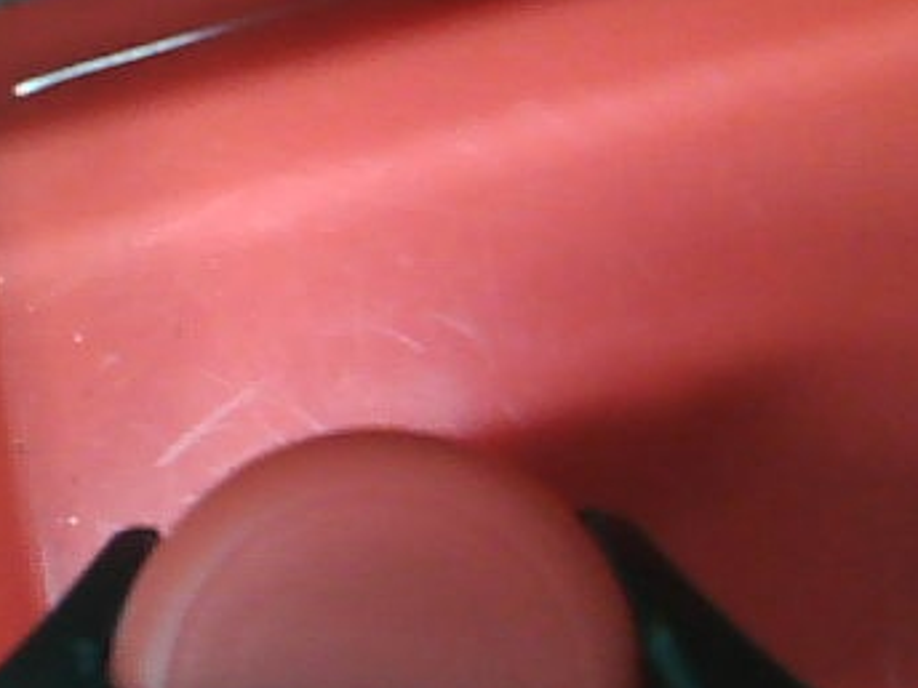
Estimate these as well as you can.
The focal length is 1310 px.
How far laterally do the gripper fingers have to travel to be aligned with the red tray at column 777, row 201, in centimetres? 5.1cm right
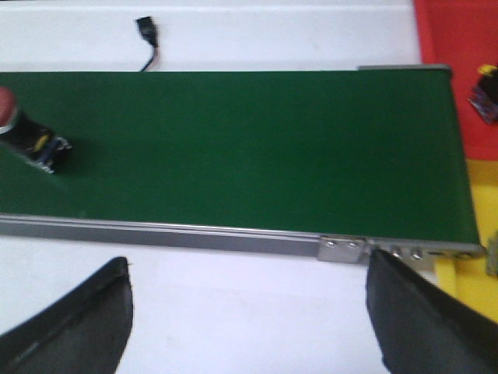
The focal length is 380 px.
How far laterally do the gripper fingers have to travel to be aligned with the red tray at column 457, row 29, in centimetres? 22.9cm right
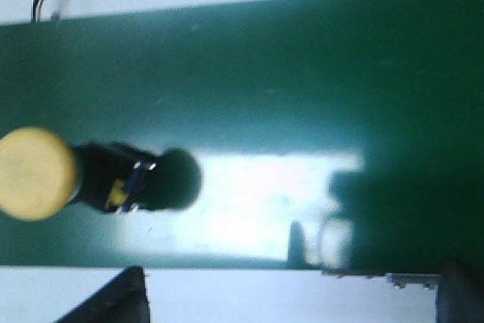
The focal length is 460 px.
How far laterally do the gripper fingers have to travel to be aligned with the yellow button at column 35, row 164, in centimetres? 10.4cm left
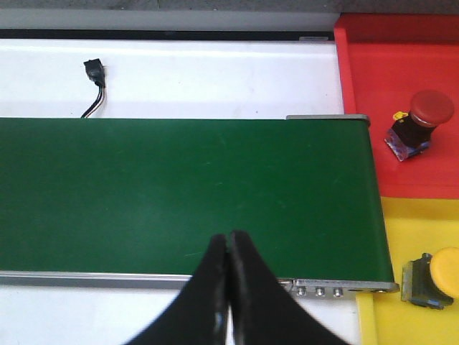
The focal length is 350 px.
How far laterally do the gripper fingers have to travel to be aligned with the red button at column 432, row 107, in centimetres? 18.6cm right
